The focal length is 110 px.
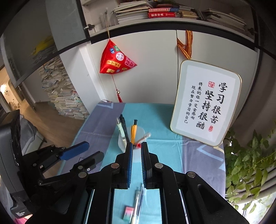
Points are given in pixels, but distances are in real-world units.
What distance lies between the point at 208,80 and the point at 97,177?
0.320 meters

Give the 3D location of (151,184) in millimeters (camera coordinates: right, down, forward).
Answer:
(10, 49, 67)

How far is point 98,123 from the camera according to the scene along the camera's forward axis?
44.8cm

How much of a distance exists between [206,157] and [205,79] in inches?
9.27

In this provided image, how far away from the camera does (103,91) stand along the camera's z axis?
775 mm

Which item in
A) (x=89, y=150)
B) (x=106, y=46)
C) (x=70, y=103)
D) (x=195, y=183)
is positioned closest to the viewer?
(x=195, y=183)

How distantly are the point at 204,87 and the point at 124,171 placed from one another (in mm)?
294

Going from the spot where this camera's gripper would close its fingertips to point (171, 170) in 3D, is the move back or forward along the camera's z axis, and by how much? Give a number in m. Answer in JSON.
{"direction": "back", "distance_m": 0.057}

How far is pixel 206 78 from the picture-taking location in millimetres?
236

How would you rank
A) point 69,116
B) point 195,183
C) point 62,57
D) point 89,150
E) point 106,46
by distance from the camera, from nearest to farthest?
point 195,183
point 89,150
point 106,46
point 62,57
point 69,116

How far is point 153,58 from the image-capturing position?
19.72 inches

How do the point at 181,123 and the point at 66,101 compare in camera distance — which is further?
the point at 66,101

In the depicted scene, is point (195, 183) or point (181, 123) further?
point (181, 123)

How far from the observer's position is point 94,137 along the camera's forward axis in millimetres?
397

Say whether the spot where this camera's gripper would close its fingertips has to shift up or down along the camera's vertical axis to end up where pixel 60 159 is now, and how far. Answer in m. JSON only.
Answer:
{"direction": "down", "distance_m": 0.030}

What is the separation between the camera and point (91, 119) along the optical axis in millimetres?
475

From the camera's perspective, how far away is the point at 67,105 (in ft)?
3.849

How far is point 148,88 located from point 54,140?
4.602ft

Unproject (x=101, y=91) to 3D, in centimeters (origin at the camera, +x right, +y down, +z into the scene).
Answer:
(-27.0, -19.9, 76.9)

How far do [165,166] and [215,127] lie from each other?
11.17 inches

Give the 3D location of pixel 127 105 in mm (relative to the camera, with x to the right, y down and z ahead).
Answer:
(-46, -61, 500)

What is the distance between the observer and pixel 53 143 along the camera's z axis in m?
1.100

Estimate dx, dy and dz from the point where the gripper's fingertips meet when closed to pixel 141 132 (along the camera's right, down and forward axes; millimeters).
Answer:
(11, 0, 142)

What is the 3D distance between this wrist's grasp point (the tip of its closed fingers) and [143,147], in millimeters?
20

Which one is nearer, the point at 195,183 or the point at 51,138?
the point at 195,183

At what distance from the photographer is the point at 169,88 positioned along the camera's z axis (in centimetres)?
61.7

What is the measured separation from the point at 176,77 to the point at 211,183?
21.26 inches
